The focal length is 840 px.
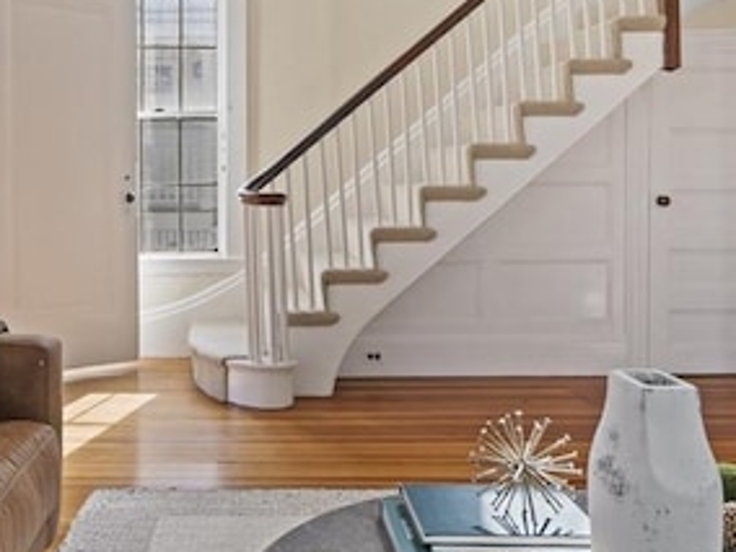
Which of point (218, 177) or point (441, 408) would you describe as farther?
point (218, 177)

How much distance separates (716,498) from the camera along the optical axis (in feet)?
3.28

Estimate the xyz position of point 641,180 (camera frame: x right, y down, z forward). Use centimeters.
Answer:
(145, -53, 473)

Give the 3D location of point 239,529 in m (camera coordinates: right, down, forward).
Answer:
(-0.39, 0.75, 2.55)

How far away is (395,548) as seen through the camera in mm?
1345

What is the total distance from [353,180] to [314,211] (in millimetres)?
403

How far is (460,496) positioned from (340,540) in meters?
0.24

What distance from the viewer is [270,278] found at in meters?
3.89

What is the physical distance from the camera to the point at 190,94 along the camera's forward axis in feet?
16.2

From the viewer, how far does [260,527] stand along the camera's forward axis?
2.57 metres

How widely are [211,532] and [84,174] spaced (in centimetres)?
240

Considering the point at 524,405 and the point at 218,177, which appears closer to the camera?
the point at 524,405

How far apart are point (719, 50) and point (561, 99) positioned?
110 centimetres

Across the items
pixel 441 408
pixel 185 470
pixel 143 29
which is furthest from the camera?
pixel 143 29

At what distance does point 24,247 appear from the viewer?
4106mm

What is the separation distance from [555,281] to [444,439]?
5.00 ft

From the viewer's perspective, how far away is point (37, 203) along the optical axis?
4.13 meters

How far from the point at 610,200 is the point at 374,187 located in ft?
4.34

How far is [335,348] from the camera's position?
164 inches

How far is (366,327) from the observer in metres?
4.60

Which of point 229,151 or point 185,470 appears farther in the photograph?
point 229,151

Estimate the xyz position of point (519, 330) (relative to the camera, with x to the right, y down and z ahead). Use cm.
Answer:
(79, 28, 472)

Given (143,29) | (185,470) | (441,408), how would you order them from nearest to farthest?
(185,470)
(441,408)
(143,29)
